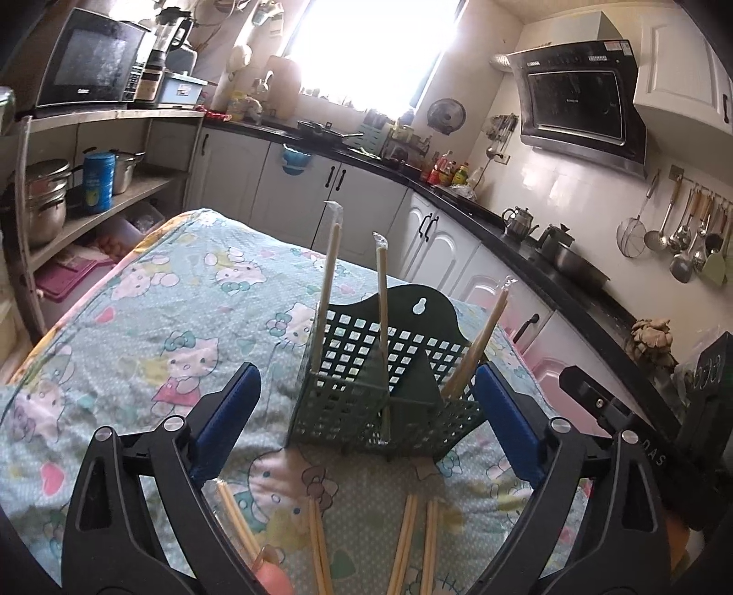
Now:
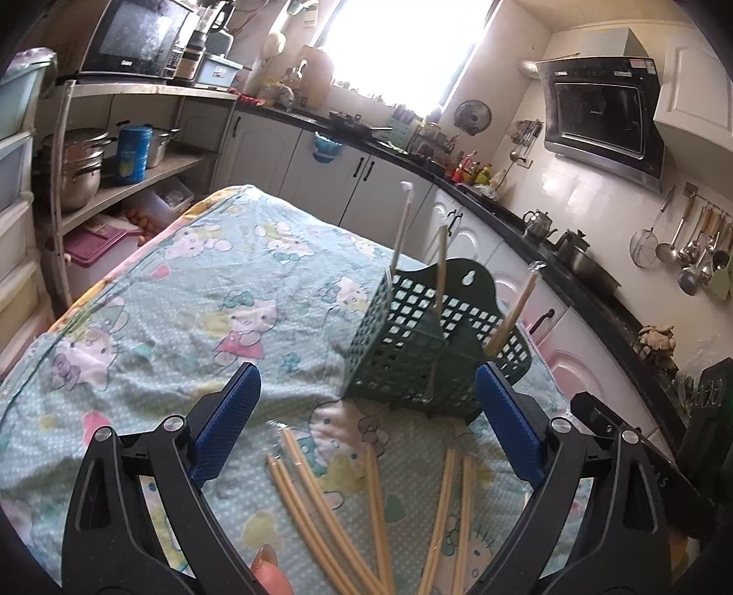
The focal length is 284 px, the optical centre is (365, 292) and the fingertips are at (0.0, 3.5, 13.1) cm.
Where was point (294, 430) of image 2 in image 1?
[231, 484]
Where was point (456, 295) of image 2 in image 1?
[406, 327]
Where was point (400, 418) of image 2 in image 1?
[352, 465]
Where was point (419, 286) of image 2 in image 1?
[360, 321]
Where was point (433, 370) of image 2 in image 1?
[387, 408]
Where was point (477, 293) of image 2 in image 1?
[433, 321]
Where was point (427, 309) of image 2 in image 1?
[373, 345]
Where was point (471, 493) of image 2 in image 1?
[437, 540]
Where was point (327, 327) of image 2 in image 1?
[272, 365]
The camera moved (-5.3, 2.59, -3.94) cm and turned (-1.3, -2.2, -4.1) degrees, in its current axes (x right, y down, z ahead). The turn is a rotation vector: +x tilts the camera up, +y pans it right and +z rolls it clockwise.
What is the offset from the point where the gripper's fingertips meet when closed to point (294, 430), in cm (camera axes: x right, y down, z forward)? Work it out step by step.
Match in image 1: (231, 484)
Lens distortion: too large to triangulate
Estimated depth: about 22.0 cm
Right of the camera: about -6.2 cm
Down from the camera: about 12.1 cm
From the fingertips = (right, down, depth) - fingertips = (-6.2, 12.1, 22.0) - (0.0, 3.5, 13.1) = (-6.2, 8.6, 8.9) cm
Between the fingers? no
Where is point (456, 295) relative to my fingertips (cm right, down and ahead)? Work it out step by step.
Match in image 1: (406, 327)
Lens distortion: too large to triangulate
Estimated depth: about 30.0 cm
Right of the camera: about 9.9 cm
Down from the camera: about 0.4 cm
From the fingertips = (right, down, depth) - fingertips = (9.9, 0.4, 30.0) - (0.0, 3.5, 13.1) = (9.9, -3.1, 16.9) cm
Between the fingers? no
